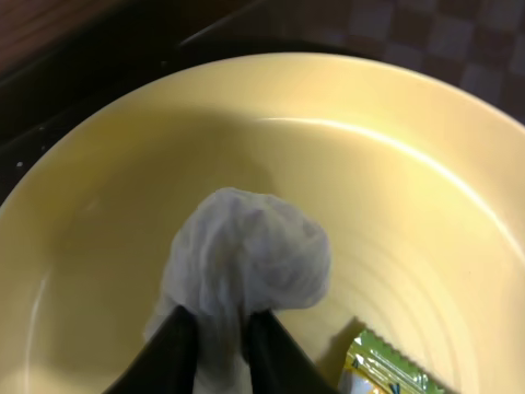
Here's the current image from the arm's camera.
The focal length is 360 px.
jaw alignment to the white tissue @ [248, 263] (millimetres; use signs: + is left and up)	[-9, +18]
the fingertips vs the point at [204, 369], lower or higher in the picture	higher
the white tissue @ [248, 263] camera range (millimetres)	89
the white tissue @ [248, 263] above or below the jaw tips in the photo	above
